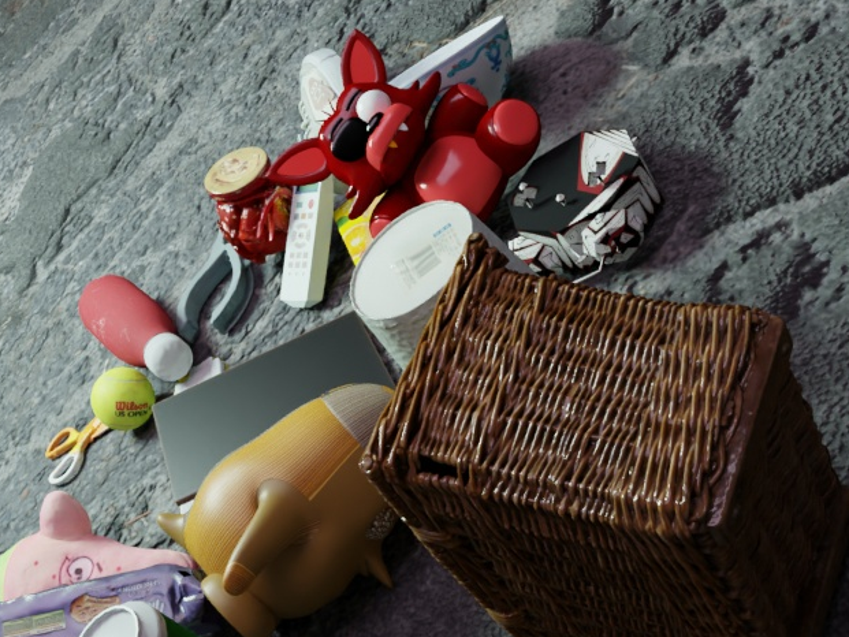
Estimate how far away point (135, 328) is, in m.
1.284
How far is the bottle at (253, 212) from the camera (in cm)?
126.3
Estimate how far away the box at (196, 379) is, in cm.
117.4
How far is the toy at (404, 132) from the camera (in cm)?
107.5
